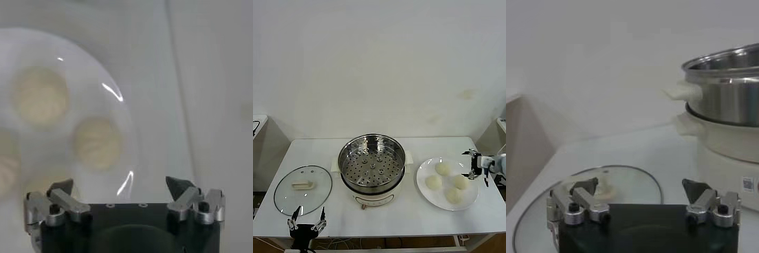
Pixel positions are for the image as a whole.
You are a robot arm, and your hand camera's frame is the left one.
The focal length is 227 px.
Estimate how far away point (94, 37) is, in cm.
40.9
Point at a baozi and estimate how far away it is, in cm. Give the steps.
Pixel: (40, 93)
Opposite edges: (34, 124), (48, 68)
Size in the image = sqrt((48 - 34)^2 + (124 - 68)^2) = 58 px
Real size ≈ 8.6 cm
Distance = focal length * real size / size in the image = 227 * 8.6 / 58 = 33.7 cm
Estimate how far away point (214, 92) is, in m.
0.489
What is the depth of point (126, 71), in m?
0.440
